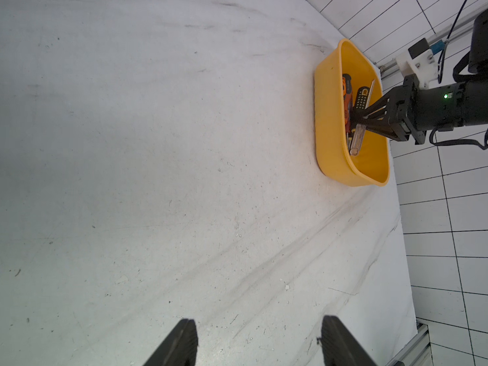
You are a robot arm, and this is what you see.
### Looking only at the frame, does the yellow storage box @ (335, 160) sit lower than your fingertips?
no

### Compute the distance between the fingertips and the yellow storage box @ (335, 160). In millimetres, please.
350 millimetres

